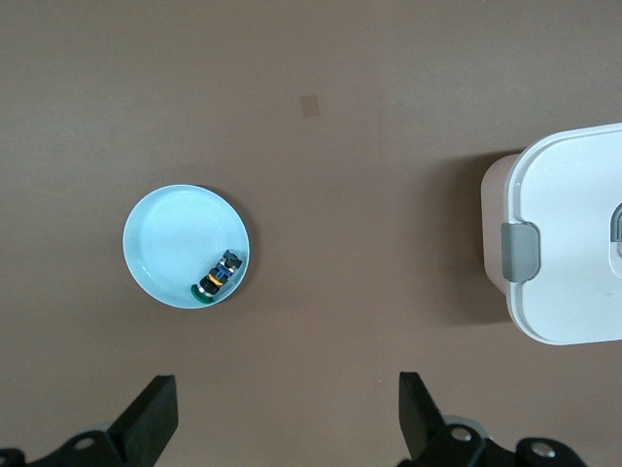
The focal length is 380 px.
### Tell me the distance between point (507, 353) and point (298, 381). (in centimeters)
Best guess: 33.3 centimeters.

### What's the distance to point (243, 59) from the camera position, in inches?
The camera is 20.3 inches from point (243, 59).

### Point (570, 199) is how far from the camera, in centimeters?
Point (570, 199) sits about 38.9 centimeters away.

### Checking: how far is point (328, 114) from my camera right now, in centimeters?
Its depth is about 52.7 centimeters.

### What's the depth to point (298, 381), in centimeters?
It's about 60.4 centimeters away.

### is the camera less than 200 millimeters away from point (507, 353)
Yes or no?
No

